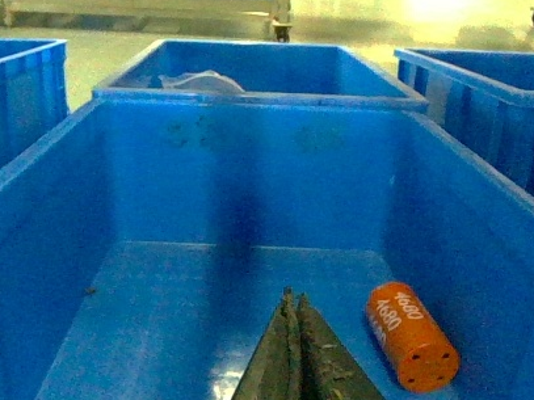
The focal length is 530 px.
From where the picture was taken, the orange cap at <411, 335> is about 14.6 inches away.
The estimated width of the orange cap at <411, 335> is 1.7 inches.
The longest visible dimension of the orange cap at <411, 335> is 3.4 inches.
